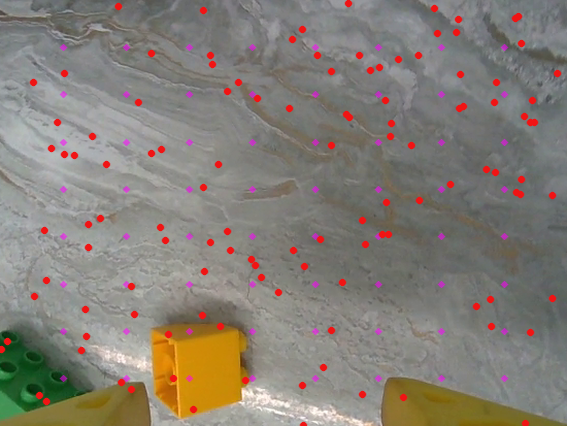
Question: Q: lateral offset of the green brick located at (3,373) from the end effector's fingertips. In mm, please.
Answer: 114 mm to the left to line up with the green brick located at (3,373).

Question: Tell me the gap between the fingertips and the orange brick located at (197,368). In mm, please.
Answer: The orange brick located at (197,368) is 74 mm away.

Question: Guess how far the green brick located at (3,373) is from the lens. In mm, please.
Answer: It's about 174 mm away.

